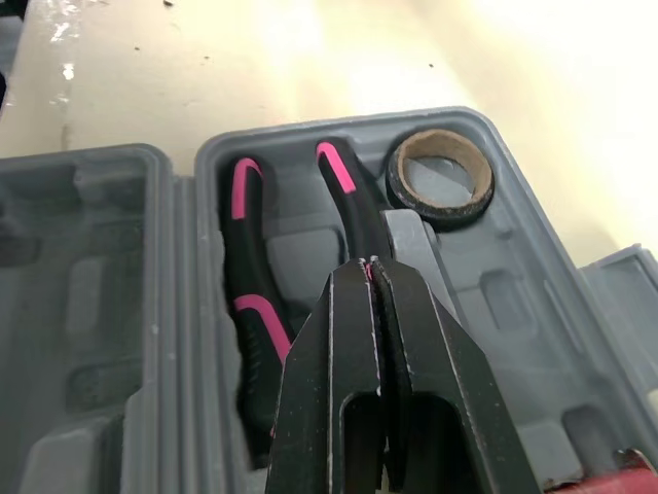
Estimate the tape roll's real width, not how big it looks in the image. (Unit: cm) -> 3.9 cm
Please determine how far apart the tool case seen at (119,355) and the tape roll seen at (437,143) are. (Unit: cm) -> 13.4 cm
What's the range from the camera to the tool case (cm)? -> 12.3 cm
